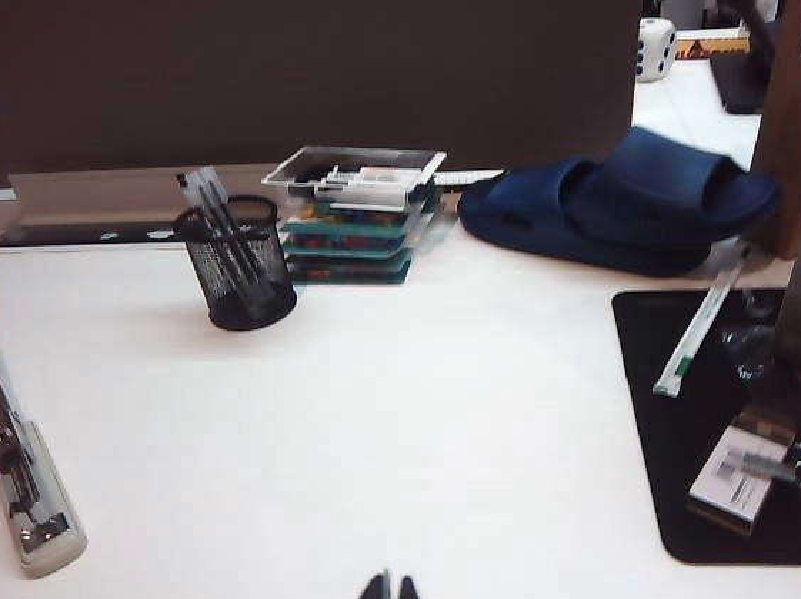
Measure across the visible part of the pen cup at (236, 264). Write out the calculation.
Physical size ≈ 7.9 cm
Edges: (197, 277), (282, 250)
Apparent size = √((282 − 197)² + (277 − 250)²) = 89 px
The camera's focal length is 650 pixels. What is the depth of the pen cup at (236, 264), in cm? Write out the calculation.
Distance from the camera = focal length × physical size ÷ apparent size = 650 × 7.9 ÷ 89 = 57.7 cm
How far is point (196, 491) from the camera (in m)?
0.450
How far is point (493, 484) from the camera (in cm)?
43.3
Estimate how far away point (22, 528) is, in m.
0.426
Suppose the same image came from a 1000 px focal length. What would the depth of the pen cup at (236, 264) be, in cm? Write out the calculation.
Distance from the camera = focal length × physical size ÷ apparent size = 1000 × 7.9 ÷ 89 = 88.8 cm
